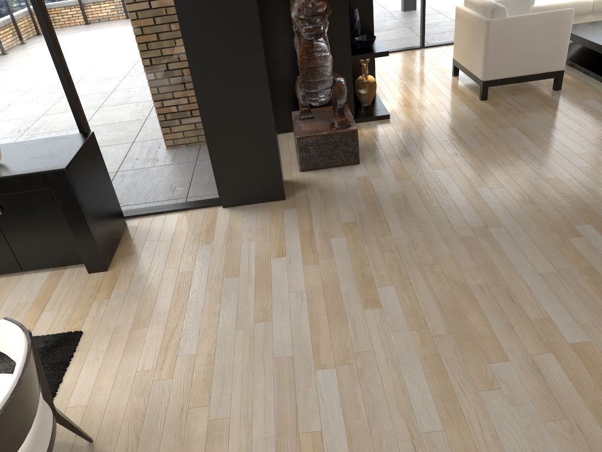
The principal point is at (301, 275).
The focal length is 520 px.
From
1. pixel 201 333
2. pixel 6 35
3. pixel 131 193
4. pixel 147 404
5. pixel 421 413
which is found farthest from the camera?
pixel 131 193

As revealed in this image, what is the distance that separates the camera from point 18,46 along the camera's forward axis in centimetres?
335

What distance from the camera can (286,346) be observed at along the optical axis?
2658 mm

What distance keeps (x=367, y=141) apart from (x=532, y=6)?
129 inches

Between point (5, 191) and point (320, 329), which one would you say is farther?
point (5, 191)

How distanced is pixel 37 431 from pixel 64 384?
761mm

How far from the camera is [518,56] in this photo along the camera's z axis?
16.5ft

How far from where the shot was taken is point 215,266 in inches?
132

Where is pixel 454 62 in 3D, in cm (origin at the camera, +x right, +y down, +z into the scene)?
(175, -242, 591)

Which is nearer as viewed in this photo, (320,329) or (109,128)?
(320,329)

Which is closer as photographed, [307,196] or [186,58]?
[186,58]

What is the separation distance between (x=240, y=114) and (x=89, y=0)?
1139 millimetres

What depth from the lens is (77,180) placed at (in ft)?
10.4

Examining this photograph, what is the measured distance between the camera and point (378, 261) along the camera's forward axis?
10.4 ft

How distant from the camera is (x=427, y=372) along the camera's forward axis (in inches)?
94.7

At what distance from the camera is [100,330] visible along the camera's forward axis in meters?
2.95

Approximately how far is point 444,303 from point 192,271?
1574mm

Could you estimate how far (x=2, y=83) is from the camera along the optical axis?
3.48 metres

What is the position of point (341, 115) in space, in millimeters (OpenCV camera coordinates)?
(331, -1320, 4268)

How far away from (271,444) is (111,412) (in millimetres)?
803

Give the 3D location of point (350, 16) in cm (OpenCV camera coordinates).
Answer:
(48, -252, 505)

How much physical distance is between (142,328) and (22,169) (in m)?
1.21

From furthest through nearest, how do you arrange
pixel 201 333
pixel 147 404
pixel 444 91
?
pixel 444 91, pixel 201 333, pixel 147 404
